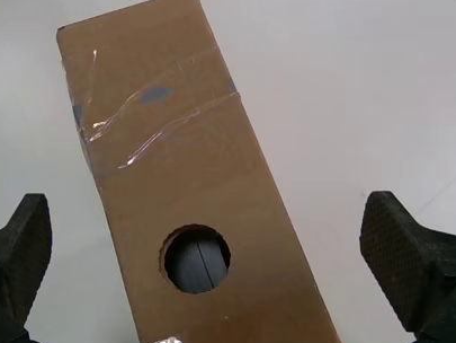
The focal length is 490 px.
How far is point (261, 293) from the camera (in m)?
0.14
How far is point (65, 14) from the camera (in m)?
0.46
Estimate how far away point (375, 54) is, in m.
0.45
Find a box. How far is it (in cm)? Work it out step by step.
Location: (203, 235)
Endpoints: (115, 248), (281, 199)
Size in the image = √((281 − 115)² + (248 − 199)²) = 173 px
Actual size ≈ 5.2 cm
Depth = focal length × actual size / size in the image = 490 × 5.2 / 173 = 14.7 cm
